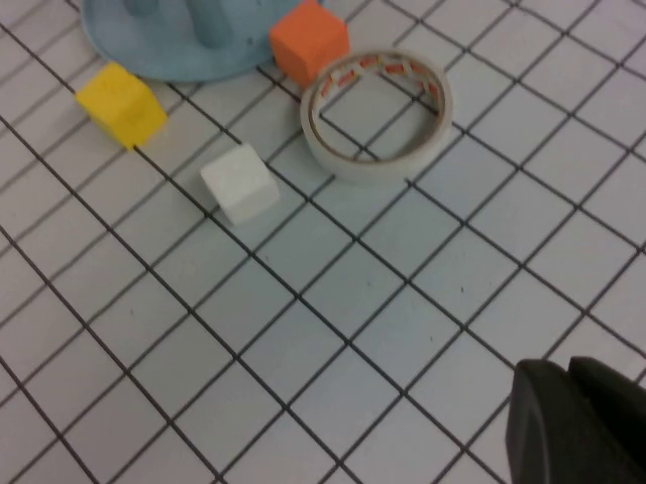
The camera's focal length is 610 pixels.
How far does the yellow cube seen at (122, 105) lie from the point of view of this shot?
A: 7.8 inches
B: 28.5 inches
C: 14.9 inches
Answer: C
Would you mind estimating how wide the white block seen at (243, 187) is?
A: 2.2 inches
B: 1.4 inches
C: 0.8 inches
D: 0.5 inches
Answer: B
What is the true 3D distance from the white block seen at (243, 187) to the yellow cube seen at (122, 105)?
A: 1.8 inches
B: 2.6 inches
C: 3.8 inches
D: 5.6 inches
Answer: C
